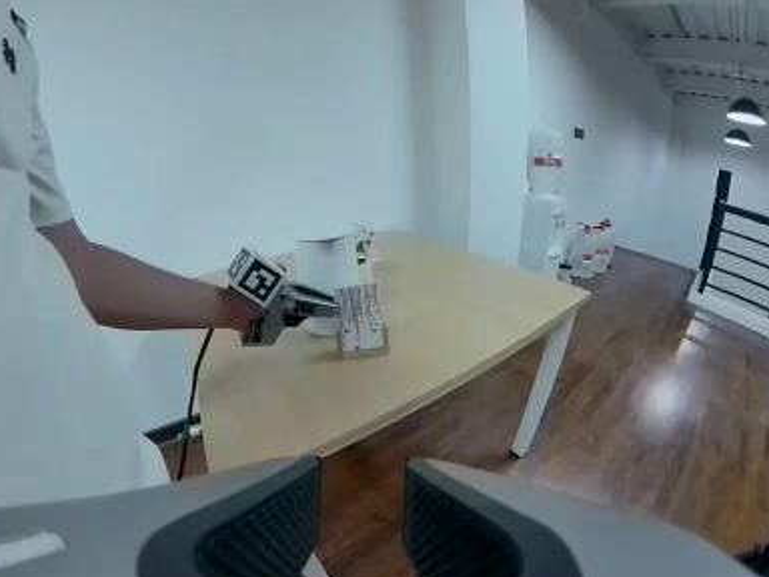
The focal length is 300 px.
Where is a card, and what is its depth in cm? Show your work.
Position in the image: (359, 319)
Endpoints: (360, 283), (364, 355)
Span in pixels = sqrt((364 - 360)**2 + (355 - 283)**2) = 72 px
Real span ~ 13.9 cm
Distance = focal length * real span / span in pixels = 300 * 13.9 / 72 = 57.9 cm
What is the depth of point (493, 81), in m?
1.148
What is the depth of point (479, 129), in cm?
121.2
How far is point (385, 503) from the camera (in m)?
0.993
